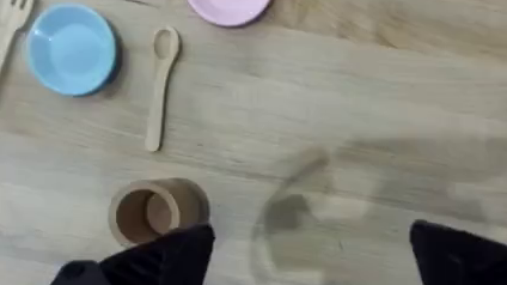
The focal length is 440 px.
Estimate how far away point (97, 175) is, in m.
0.400
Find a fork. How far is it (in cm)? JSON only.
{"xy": [13, 18], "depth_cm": 39.1}
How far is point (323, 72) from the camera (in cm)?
38.5
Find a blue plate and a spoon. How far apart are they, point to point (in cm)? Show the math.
Blue plate: pixel (69, 42), depth ≈ 38.8 cm
Spoon: pixel (165, 56), depth ≈ 38.9 cm
Offset in the image plane ≈ 8.6 cm
Depth offset = 38.9 − 38.8 = 0.1 cm
Straight-line distance = √(offset in the image plane² + depth offset²) = √(8.6² + 0.1²) = 8.6 cm
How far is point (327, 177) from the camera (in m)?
0.392
